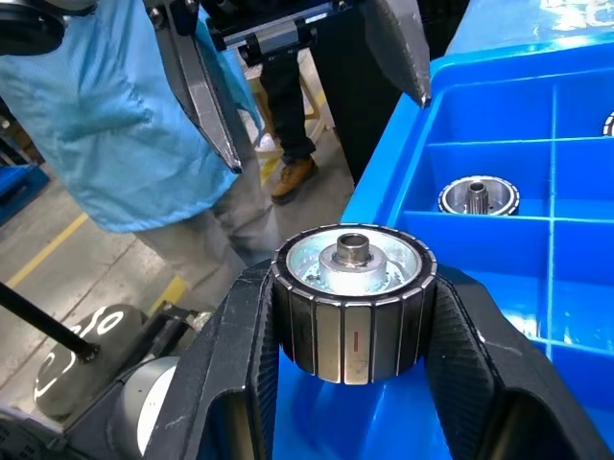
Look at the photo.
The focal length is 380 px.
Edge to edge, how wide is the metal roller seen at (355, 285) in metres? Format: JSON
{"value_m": 0.033}
